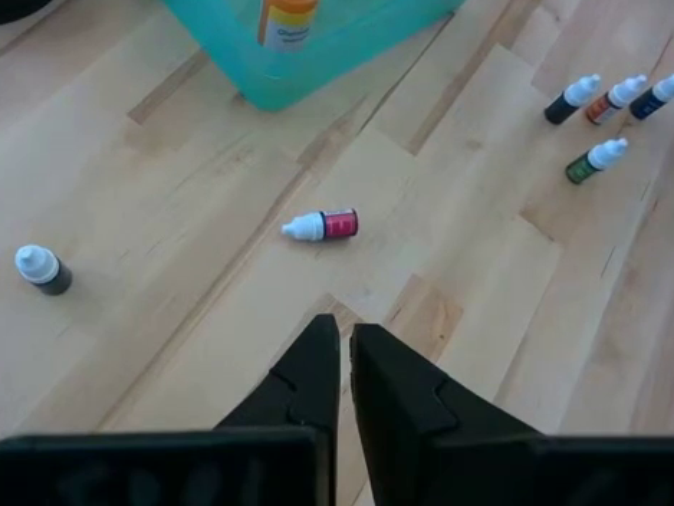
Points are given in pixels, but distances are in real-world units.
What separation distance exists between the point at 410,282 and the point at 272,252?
94mm

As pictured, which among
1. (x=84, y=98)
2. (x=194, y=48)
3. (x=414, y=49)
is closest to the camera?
(x=84, y=98)

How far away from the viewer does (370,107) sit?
357 millimetres

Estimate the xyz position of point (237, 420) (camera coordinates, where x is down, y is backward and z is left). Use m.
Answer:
(0.022, -0.059, 0.013)

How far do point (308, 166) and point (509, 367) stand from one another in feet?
0.628

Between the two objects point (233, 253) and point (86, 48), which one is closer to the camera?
point (233, 253)

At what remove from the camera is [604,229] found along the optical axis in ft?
1.231

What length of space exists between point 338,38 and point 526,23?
220mm

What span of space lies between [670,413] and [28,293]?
1.385ft

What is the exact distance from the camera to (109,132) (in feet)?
0.970

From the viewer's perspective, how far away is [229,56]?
31.4 cm

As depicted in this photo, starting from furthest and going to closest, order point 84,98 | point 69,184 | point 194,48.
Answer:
1. point 194,48
2. point 84,98
3. point 69,184

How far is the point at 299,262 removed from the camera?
30.0cm

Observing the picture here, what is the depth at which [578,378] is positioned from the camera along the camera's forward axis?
32.4 centimetres

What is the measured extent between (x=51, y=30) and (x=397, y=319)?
0.309m

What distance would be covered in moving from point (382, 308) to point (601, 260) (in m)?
0.183

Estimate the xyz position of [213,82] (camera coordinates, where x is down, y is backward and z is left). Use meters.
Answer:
(-0.122, -0.328, 0.089)

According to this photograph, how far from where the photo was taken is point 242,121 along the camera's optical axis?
32.4cm

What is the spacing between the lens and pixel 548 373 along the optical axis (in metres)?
0.320

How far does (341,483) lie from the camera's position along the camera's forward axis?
26.2 centimetres

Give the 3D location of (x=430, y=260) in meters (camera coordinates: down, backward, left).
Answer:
(0.005, -0.325, -0.063)
